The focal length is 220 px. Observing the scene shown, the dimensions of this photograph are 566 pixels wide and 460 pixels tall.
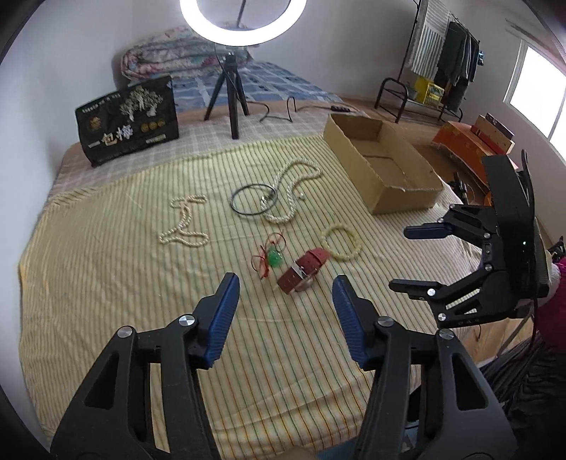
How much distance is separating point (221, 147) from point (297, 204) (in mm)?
209

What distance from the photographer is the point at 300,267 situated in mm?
209

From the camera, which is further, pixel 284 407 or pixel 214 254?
pixel 214 254

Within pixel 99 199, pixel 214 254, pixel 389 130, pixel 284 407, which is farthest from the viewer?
pixel 389 130

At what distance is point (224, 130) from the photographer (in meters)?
0.47

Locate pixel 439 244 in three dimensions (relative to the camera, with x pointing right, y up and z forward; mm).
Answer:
(278, -38, 316)

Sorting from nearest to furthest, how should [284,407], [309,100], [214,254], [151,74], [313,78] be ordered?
[284,407] → [214,254] → [309,100] → [151,74] → [313,78]

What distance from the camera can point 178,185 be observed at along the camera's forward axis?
32.7 centimetres

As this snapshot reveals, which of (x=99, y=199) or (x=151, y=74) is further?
(x=151, y=74)

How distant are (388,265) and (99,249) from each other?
1.357 feet

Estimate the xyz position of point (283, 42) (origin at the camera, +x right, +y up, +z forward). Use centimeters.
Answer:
(0.0, 141.7, 128.2)

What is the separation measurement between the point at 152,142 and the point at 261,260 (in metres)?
0.37

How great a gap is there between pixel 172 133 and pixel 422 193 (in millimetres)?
517

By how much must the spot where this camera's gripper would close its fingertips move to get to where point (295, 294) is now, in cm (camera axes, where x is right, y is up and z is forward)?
(1.3, -4.7, 11.1)

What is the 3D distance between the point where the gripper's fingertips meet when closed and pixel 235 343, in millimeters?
121

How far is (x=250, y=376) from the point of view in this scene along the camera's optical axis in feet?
0.58

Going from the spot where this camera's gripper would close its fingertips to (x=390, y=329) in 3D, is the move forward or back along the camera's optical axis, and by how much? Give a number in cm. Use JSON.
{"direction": "back", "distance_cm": 6.2}

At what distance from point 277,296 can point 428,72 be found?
245.9cm

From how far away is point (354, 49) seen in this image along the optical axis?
1454 mm

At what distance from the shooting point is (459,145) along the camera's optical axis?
3.958 feet

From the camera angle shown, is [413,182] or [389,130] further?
[389,130]

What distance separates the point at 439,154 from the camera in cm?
139.5

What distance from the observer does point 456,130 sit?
1183mm

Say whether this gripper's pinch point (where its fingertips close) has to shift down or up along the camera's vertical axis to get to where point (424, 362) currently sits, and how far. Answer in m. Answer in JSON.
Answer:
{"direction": "down", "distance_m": 0.019}

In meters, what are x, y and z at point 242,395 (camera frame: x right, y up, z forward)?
(-0.041, -0.168, 0.161)

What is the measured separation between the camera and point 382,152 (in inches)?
18.62

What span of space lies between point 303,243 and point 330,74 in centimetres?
198.0
